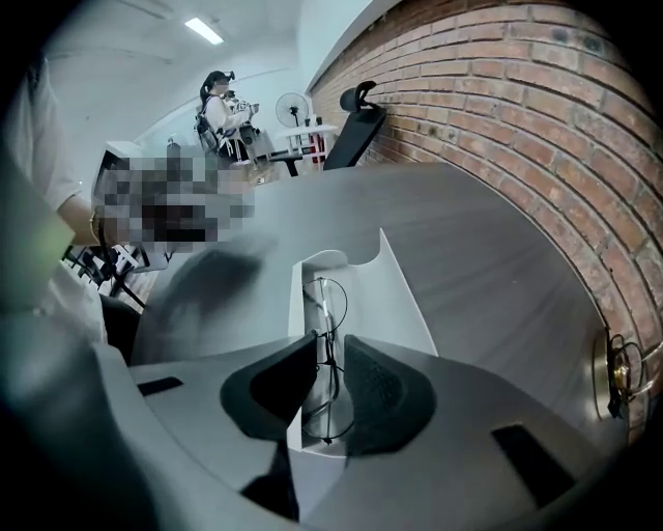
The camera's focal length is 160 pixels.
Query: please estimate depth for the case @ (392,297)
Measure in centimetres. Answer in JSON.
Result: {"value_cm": 14.5}
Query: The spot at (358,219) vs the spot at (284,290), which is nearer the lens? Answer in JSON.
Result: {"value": "spot at (284,290)"}
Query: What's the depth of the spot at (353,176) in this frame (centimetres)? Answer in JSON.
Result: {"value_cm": 34.4}
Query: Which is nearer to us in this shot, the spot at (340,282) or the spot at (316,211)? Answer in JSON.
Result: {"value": "spot at (340,282)"}
